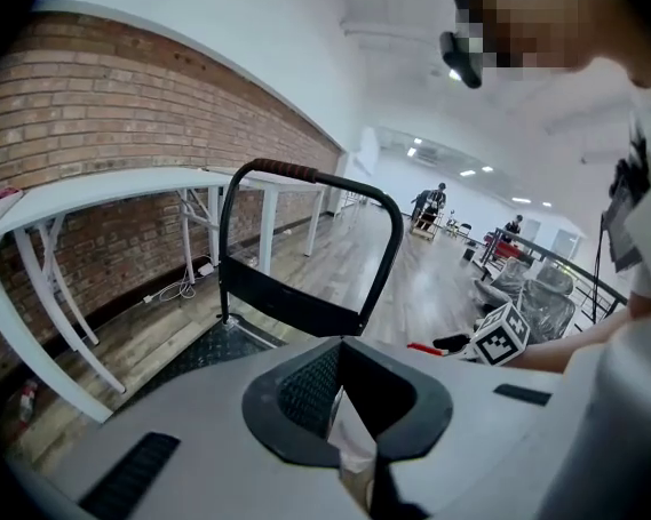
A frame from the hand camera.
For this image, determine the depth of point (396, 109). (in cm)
That's 245.9 centimeters.

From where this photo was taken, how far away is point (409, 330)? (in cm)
About 113.2 centimeters.

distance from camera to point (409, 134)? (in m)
Depth: 2.582 meters.

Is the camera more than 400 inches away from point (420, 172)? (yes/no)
No

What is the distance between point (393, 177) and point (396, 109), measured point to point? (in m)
Looks like 2.192 meters.

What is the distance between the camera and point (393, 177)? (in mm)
Roughly 4504 millimeters.

